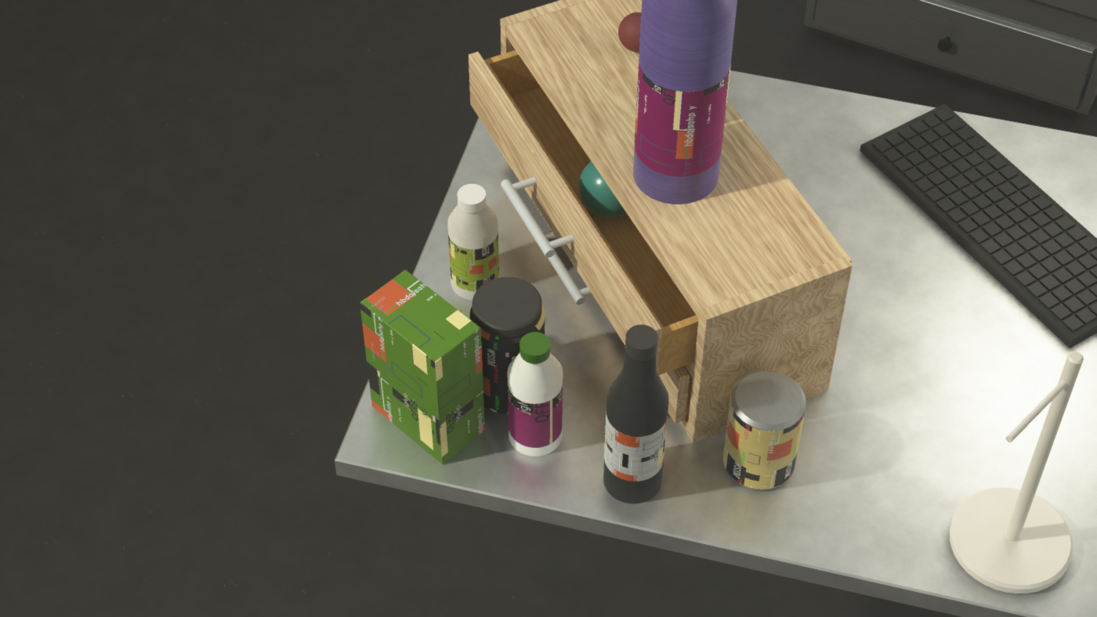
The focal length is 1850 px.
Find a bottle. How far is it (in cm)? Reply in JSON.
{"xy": [472, 242], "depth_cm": 196.8}
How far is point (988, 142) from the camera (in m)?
2.18
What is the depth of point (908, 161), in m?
2.16
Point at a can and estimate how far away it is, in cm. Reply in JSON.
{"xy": [763, 429], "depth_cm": 179.7}
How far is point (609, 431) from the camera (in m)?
1.80
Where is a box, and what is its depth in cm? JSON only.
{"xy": [424, 366], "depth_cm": 179.0}
